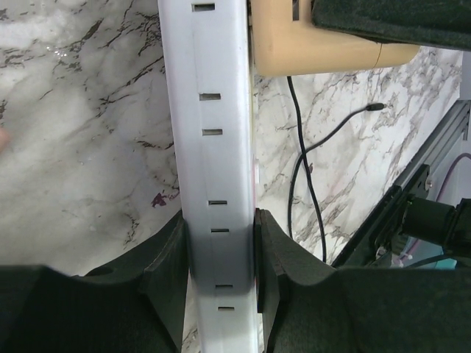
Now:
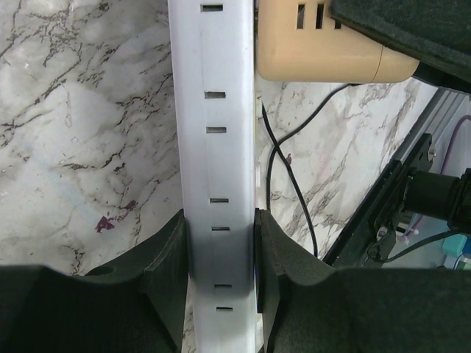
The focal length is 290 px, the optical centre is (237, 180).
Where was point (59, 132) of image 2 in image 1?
[139, 112]
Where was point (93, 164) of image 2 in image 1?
[159, 144]
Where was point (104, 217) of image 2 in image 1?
[159, 193]
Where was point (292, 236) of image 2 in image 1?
[305, 241]
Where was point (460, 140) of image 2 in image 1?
[453, 175]
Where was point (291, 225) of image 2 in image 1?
[305, 230]
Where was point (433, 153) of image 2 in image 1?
[429, 183]
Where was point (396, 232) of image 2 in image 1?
[392, 254]
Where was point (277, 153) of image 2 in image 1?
[302, 160]
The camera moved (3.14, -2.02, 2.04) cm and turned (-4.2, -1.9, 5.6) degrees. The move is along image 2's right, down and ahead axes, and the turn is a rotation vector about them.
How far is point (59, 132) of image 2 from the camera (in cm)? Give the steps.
In image 1: (139, 112)
Lens distortion: small
With the camera's turn undone = (139, 112) rotated by (4.2, 1.9, -5.6) degrees = (141, 100)
Shift in x = 141 - 59 = 82 px
Pixels from centre = 141 - 237 = -96 px
Depth = (focal length × move right - pixels from centre × move ahead) / shift = (290 × 3.14 - (-96) × 2.04) / 82 = (910.6 - (-195.84)) / 82 = 1106.44 / 82 = 13.5 cm
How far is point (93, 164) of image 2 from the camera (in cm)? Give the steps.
In image 1: (159, 144)
Lens distortion: small
With the camera's turn undone = (159, 144) rotated by (4.2, 1.9, -5.6) degrees = (164, 130)
Shift in x = 164 - 93 = 71 px
Pixels from centre = 164 - 237 = -73 px
Depth = (focal length × move right - pixels from centre × move ahead) / shift = (290 × 3.14 - (-73) × 2.04) / 71 = (910.6 - (-148.92)) / 71 = 1059.52 / 71 = 14.9 cm
